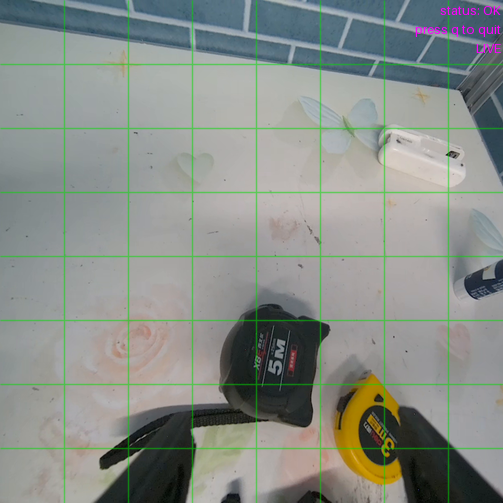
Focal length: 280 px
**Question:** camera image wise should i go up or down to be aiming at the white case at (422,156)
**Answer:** Nudge it up.

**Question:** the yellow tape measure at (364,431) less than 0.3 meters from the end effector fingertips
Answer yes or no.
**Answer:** yes

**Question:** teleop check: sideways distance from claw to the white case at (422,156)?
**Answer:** For the white case at (422,156): 0.149 meters right.

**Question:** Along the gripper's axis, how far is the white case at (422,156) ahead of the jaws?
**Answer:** About 0.275 meters.

